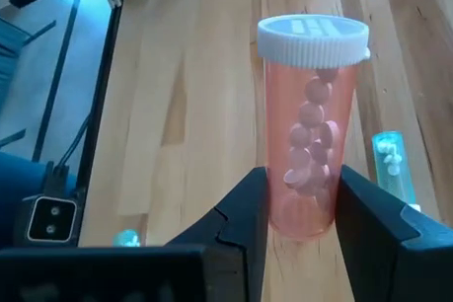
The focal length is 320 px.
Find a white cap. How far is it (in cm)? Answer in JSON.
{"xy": [314, 40], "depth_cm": 7.1}
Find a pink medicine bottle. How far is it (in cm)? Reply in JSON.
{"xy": [310, 134], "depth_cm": 8.4}
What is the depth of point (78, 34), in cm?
200.5
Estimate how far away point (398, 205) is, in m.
0.08
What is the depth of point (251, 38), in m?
0.35
